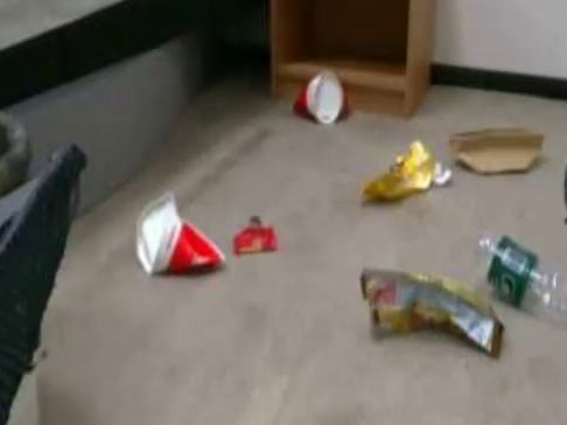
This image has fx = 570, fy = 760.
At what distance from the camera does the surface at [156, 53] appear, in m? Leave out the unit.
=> 1.220
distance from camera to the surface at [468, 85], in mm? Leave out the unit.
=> 1594
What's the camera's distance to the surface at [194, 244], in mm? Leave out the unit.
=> 868
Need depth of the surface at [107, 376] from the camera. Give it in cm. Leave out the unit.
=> 68.6
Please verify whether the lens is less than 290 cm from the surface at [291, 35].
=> yes
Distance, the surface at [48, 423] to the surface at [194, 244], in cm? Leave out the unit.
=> 30.4
